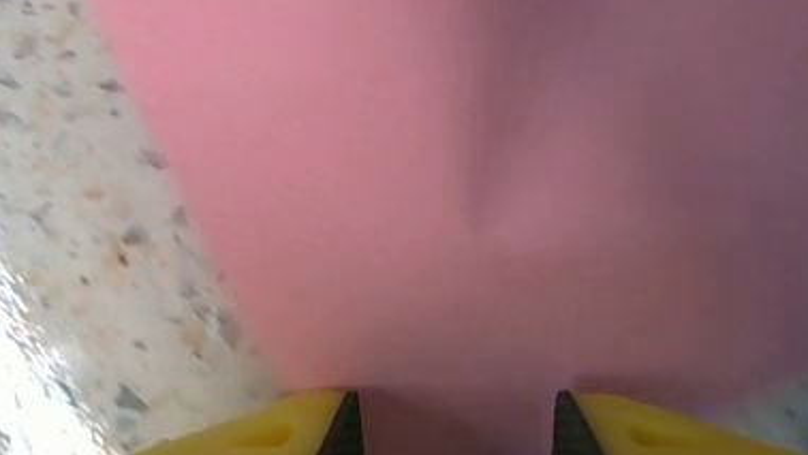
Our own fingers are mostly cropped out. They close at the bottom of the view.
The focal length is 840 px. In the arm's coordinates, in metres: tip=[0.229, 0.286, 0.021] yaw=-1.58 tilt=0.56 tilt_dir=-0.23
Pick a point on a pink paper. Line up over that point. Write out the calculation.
Pink paper: at (601, 9)
Spot straight below the gripper: (444, 407)
Gap right in the picture ≈ 0.022 m
Gap up in the picture ≈ 0.050 m
Picture right, in the arm's axes = (cos(yaw), sin(yaw)) = (cos(-1.58), sin(-1.58)) = (-0.009, -1.000)
Picture up, in the arm's axes = (-sin(yaw), cos(yaw)) = (1.000, -0.009)
Move = gap right * picture right + gap up * picture up = 0.022 * (-0.009, -1.000) + 0.050 * (1.000, -0.009) = (0.050, -0.022) m
Target = tip + move = (0.229, 0.286) + (0.050, -0.022) = (0.279, 0.264) m
Length of the move = sqrt(0.050^2 + (-0.022)^2) = 0.055 m
Lined up before the move (within 0.02 m)? 0.055 >= 0.02, so no
